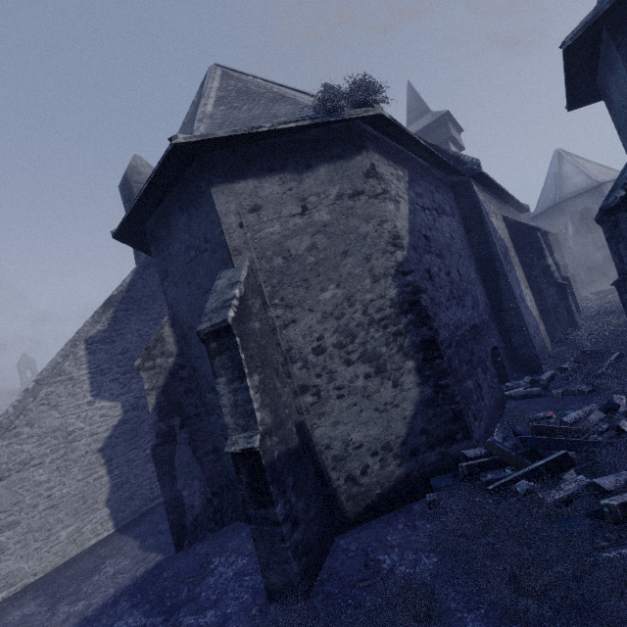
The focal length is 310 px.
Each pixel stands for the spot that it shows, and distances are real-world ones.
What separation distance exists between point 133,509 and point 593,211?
33.8 metres

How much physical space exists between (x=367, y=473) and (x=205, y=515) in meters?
3.94

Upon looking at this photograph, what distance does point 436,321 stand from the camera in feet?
20.9

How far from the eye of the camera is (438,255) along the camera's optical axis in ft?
25.4

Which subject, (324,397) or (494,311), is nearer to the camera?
(324,397)

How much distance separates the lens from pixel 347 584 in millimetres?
4363

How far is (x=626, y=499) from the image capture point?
3596 mm

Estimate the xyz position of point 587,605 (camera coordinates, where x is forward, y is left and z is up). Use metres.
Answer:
(2.91, -2.54, -2.71)

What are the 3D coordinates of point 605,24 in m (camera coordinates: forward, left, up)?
(5.94, -5.54, 5.48)

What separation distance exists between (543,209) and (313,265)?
2977cm

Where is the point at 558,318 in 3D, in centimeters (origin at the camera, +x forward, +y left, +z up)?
(1294, -1013, -22)

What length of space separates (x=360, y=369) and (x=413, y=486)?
2317 millimetres

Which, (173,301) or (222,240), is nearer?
(222,240)

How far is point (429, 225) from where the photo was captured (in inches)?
311

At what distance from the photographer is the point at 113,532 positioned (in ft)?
28.8

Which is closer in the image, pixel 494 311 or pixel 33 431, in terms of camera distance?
pixel 33 431

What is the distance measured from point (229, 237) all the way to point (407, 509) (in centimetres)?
586

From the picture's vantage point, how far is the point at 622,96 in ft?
21.7

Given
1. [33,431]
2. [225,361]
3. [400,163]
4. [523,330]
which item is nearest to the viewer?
[225,361]

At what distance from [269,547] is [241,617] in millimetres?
1029

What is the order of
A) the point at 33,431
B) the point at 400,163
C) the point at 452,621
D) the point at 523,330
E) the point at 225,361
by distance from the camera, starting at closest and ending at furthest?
the point at 452,621, the point at 225,361, the point at 400,163, the point at 33,431, the point at 523,330

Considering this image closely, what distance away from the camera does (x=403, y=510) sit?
5551mm

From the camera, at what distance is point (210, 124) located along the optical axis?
6418 mm
